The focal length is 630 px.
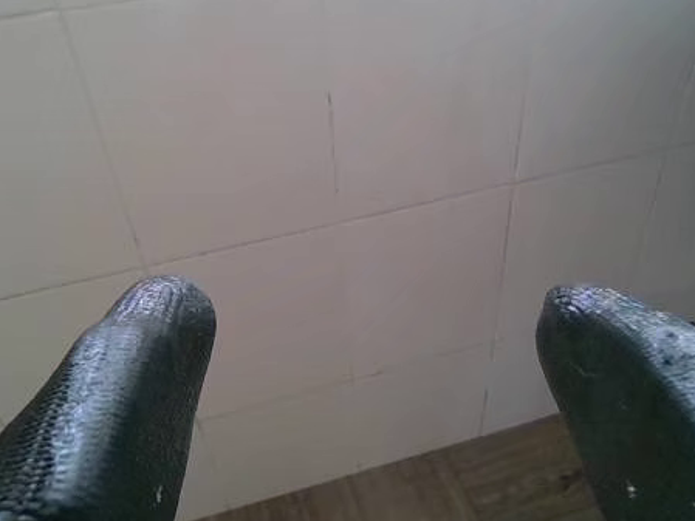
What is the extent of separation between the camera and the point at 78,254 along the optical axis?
21.41 inches

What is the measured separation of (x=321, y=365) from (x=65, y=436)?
2.234 feet

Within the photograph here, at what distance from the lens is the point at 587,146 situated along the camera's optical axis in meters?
0.64

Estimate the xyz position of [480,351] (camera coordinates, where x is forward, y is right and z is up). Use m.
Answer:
(0.812, 0.169, -0.116)

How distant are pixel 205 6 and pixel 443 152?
0.25 meters

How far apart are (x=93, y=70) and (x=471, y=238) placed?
401 millimetres

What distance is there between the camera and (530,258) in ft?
2.36

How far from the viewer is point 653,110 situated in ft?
2.07

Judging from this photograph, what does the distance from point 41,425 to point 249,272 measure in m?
0.55

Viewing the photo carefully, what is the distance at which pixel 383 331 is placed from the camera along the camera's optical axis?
0.72 metres

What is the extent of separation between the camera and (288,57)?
48.5 centimetres

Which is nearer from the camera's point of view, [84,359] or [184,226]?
[84,359]

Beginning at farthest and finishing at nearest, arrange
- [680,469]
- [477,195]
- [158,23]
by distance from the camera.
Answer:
[477,195]
[158,23]
[680,469]

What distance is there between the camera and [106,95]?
46.4cm

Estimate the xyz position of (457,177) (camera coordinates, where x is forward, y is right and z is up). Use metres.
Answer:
(0.611, 0.106, 0.081)

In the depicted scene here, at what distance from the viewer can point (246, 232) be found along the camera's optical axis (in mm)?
580

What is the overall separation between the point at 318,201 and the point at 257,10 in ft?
0.60

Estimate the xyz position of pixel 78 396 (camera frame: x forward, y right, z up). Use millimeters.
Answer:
(65, -28, -14)

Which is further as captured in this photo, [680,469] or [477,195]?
[477,195]

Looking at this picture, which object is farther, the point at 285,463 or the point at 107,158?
the point at 285,463

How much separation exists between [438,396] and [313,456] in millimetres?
185

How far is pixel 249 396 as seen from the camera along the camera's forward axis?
73.3 centimetres

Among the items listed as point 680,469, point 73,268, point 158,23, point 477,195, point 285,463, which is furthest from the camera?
point 285,463
